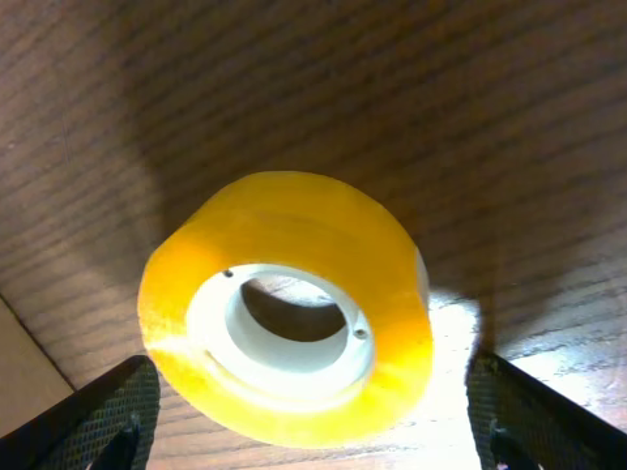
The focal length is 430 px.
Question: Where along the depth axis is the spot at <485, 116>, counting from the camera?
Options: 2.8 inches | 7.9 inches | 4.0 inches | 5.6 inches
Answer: 2.8 inches

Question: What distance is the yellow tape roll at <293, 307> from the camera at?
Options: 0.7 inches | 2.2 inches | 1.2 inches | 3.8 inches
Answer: 3.8 inches

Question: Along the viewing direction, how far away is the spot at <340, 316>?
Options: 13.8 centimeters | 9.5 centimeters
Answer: 9.5 centimeters

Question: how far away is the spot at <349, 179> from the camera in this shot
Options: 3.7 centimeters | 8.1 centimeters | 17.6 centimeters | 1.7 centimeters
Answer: 8.1 centimeters

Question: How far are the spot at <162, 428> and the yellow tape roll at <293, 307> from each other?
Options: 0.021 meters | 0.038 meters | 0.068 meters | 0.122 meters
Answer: 0.068 meters

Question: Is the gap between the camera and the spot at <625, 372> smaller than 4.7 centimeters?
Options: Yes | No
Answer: No

